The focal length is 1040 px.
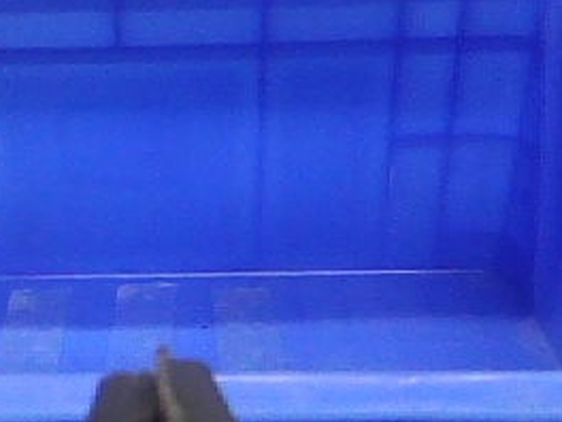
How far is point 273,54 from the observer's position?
493 millimetres

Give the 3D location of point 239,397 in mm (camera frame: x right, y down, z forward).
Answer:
(-8, 37, 211)

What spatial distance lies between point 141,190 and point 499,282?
0.185m

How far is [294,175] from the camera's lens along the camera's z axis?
52.2cm

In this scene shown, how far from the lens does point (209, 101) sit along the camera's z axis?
0.499 meters

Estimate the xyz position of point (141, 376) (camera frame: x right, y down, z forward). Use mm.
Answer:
(-15, 17, 110)

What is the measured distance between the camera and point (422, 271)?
1.810 ft

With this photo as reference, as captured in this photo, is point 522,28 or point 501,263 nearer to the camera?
point 522,28

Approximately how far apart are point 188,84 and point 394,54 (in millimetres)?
98

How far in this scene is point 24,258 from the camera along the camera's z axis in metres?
0.527

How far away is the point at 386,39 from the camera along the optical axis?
496 mm

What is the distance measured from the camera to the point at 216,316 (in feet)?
1.679

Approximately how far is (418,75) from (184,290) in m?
0.156

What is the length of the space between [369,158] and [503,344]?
106 mm

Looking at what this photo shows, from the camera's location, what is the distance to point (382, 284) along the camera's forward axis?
1.776ft

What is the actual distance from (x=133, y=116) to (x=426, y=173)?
14.8cm

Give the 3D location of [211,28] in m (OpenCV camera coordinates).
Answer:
(-0.032, -0.085, 0.484)

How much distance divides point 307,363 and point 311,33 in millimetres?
153

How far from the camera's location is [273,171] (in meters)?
0.519
